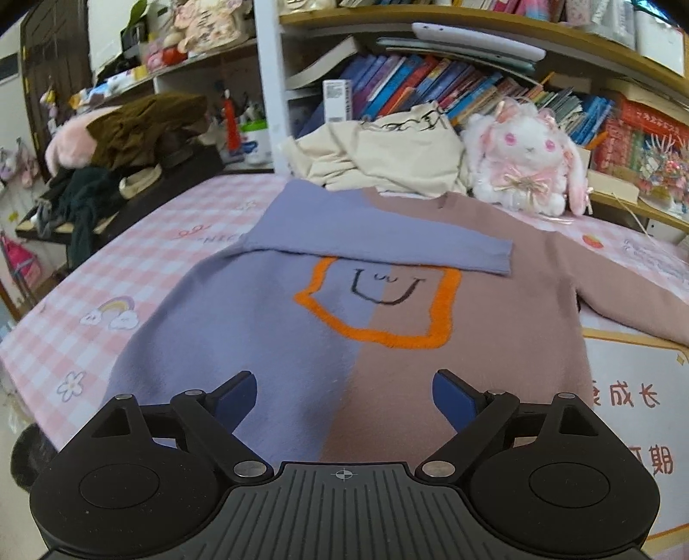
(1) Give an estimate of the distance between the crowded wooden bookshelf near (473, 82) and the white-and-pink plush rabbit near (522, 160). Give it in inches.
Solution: 7.8 inches
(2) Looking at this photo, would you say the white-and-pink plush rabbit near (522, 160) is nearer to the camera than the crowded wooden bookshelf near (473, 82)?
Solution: yes
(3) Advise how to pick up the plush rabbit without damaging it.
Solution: Grip it gently around its soft body rather than pulling on its ears or bow.
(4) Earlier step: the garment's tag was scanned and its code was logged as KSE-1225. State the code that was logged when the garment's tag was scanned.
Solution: The logged code was KSE-1225.
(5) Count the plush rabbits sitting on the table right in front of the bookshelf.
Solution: There is one plush rabbit there.
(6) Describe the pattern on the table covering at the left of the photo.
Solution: Pink and white checks
